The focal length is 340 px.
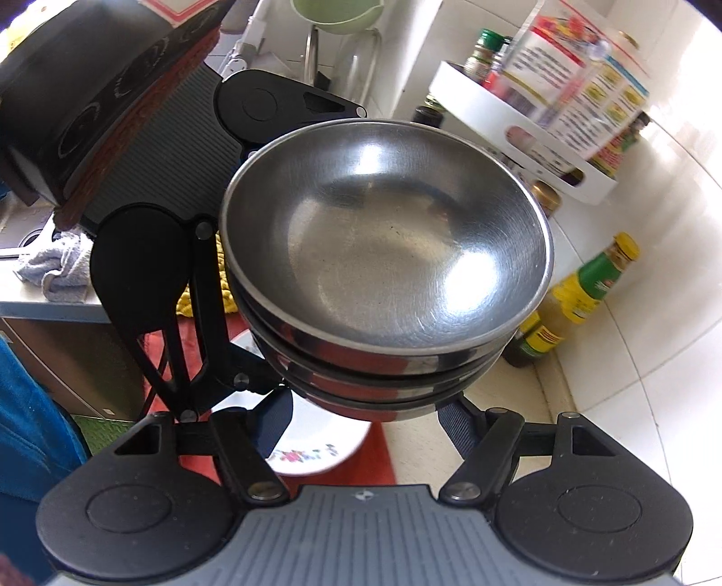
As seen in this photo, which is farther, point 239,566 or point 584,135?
point 584,135

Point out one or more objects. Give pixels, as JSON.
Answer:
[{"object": "green bowl", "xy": [339, 14]}, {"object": "white floral plate", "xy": [312, 450]}, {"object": "red cloth", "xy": [379, 455]}]

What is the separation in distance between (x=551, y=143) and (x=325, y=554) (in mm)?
181

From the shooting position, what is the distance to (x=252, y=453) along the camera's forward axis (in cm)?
6.9

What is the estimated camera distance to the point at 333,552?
4.2 centimetres

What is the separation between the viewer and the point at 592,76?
10.1 centimetres

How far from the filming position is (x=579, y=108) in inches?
4.54

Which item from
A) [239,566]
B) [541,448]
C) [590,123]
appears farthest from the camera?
[590,123]

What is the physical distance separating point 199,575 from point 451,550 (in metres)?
0.039

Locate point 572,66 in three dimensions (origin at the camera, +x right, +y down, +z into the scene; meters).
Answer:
(0.098, -0.117, 0.102)

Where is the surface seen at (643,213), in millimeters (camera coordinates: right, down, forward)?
(238, -86, 204)

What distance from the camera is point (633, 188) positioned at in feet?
0.669

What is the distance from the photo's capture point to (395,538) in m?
0.045

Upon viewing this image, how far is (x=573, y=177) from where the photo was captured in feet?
0.488

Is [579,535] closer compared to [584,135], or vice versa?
[579,535]

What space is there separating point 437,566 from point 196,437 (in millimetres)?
67

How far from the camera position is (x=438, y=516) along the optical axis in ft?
0.163

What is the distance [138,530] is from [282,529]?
2.6cm
